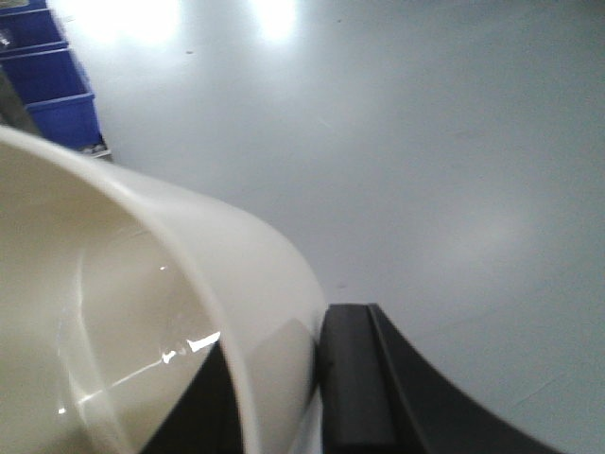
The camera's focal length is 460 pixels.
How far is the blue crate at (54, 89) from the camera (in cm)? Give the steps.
Real size ≈ 32.0 cm
Edges: (34, 54), (86, 145)
Apparent size = √((86 − 34)² + (145 − 54)²) = 105 px
Depth = focal length × real size / apparent size = 460 × 32.0 / 105 = 140.2 cm
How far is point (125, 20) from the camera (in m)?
2.520
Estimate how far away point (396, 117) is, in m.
1.702
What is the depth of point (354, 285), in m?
1.258
